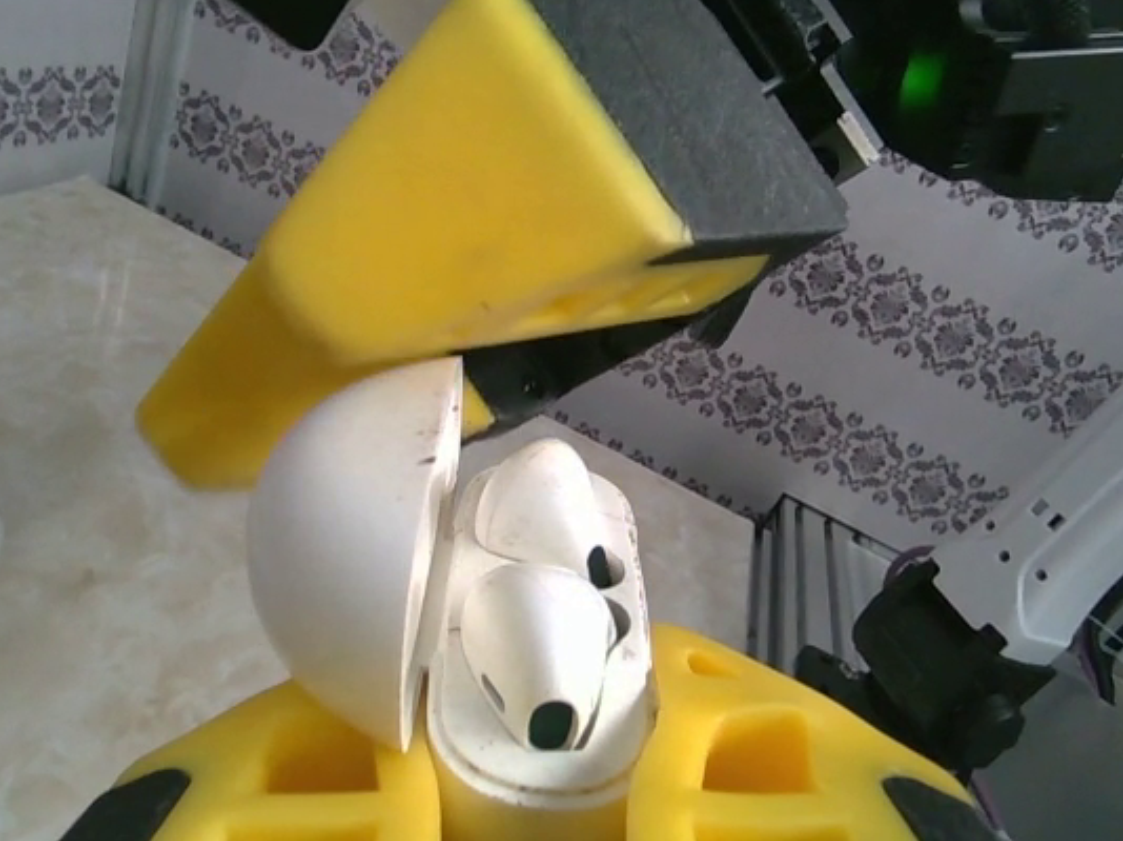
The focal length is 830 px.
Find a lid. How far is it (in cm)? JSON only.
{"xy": [358, 480], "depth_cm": 7.0}
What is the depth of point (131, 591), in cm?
42.6
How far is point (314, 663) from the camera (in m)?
0.066
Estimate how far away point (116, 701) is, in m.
0.374
